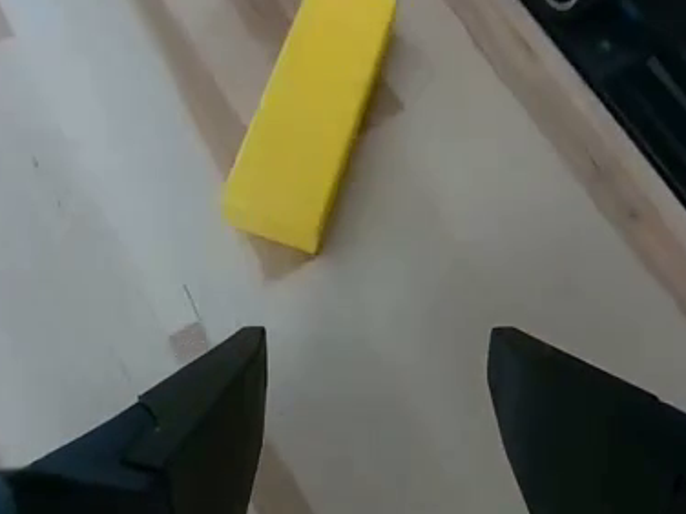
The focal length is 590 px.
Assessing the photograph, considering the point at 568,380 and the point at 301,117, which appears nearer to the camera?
the point at 568,380

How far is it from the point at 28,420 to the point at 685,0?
19.1 cm

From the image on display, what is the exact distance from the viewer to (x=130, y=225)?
0.151 meters

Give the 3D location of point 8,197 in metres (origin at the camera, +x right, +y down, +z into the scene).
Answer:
(-0.087, -0.015, 0.150)

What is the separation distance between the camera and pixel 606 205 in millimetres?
167

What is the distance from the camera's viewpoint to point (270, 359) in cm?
14.4

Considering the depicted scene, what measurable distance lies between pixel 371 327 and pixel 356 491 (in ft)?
0.127

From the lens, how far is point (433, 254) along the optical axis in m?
0.157

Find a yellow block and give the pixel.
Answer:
(309, 110)

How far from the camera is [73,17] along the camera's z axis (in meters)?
0.168

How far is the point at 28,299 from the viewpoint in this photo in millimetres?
142

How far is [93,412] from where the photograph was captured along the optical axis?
13.6 centimetres

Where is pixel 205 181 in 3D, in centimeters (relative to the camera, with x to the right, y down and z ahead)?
(-3.7, -2.0, 15.7)

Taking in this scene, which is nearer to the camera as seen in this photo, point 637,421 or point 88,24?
point 637,421

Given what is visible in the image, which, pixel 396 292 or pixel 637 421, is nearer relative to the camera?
pixel 637 421

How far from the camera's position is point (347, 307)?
0.150 m

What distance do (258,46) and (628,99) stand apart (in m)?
0.110

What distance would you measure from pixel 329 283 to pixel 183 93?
0.223ft
